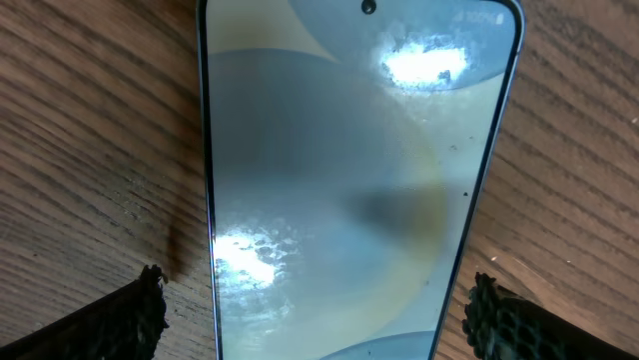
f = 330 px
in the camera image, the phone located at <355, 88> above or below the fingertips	Above
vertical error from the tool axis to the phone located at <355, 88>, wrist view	6 centimeters up
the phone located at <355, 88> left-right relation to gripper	Right
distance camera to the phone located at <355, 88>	8 centimeters
